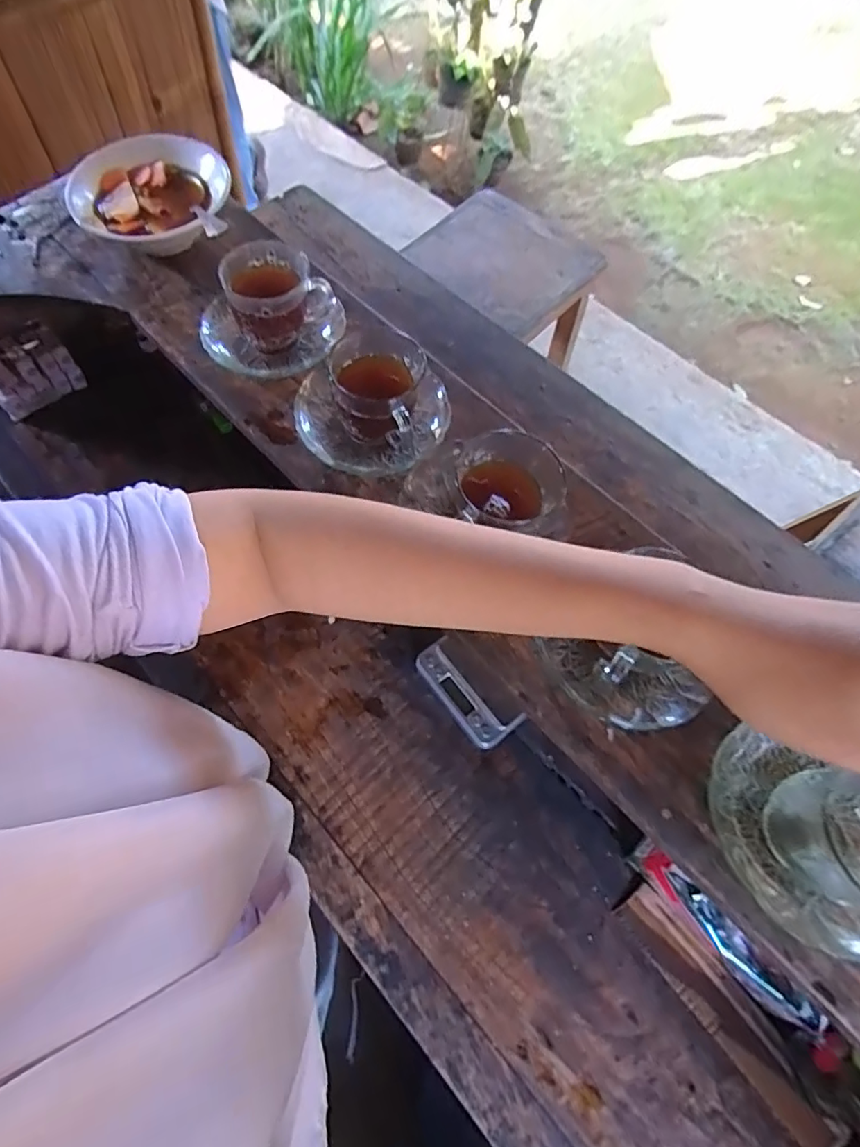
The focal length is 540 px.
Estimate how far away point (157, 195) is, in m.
0.567
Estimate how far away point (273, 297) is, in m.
0.493
